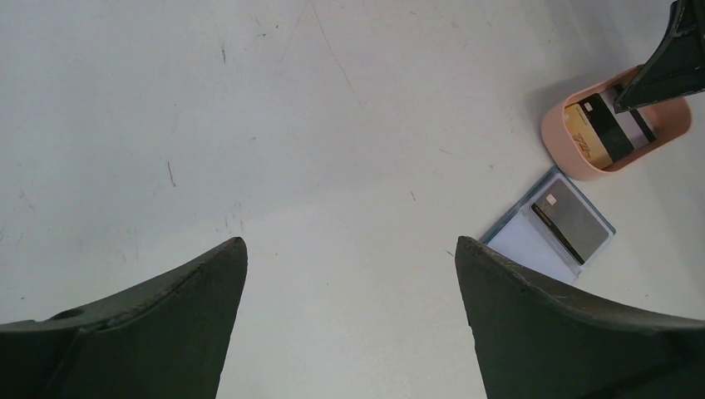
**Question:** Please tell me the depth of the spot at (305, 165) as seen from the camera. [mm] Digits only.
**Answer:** 365

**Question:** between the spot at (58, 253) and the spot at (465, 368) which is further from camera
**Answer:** spot at (465, 368)

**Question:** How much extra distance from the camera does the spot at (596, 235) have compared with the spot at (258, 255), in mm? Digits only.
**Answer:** 67

